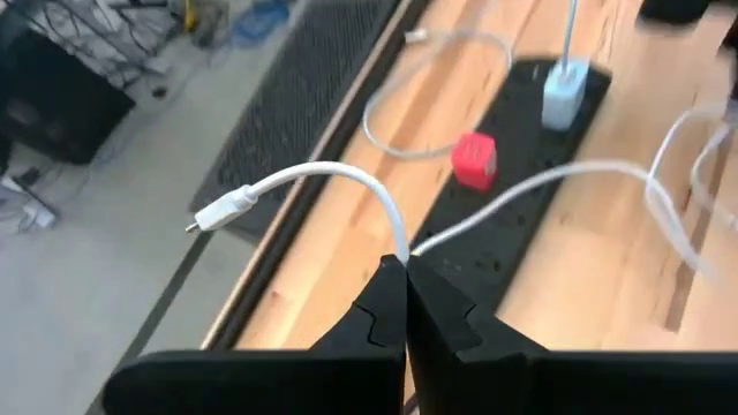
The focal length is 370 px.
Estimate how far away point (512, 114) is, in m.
0.381
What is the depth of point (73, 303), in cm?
169.7
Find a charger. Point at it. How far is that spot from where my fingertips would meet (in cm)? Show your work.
Where the fingertips would meet: at (406, 276), depth ≈ 11.0 cm
Charger: at (562, 95), depth ≈ 32.2 cm
Ahead = object depth - fingertip depth = 32.2 - 11.0 = 21.2 cm
Right of the fingertips ≈ 15.5 cm
Down from the fingertips ≈ -12.0 cm
Straight-line distance = √(ahead² + right² + down²) = √(21.2² + 15.5² + (-12.0)²) = 28.9 cm
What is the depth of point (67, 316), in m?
1.679
